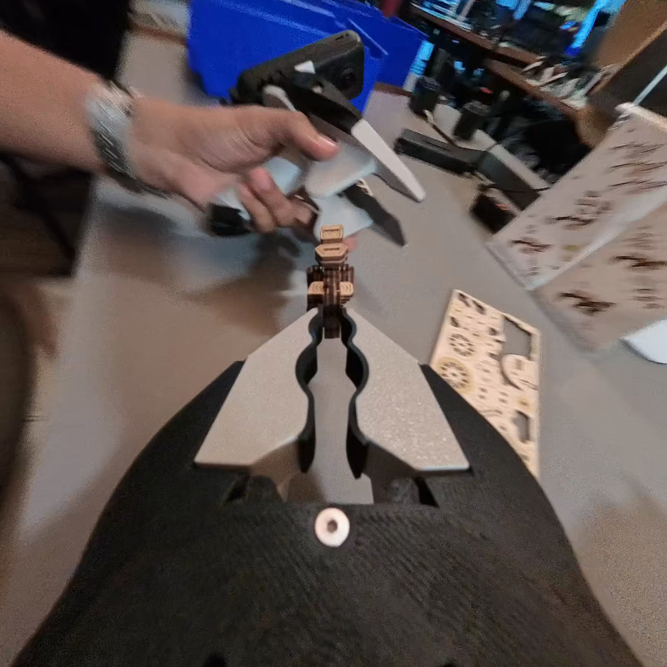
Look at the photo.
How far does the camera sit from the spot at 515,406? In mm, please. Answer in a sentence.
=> The distance between the camera and the spot at 515,406 comes out to 225 mm.
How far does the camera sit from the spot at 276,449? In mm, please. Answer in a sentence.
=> The distance between the camera and the spot at 276,449 comes out to 67 mm.
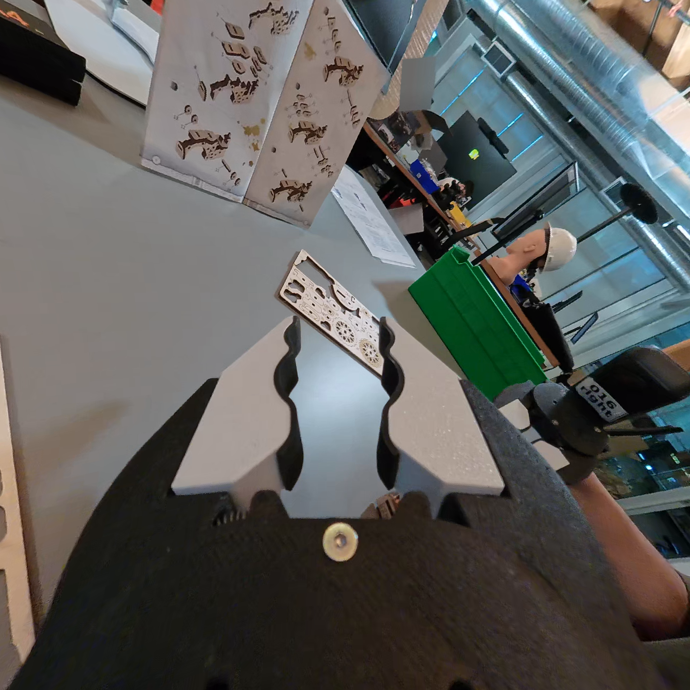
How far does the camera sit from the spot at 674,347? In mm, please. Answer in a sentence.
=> The distance between the camera and the spot at 674,347 comes out to 2066 mm.
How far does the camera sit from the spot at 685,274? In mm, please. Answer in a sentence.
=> The distance between the camera and the spot at 685,274 comes out to 4397 mm.
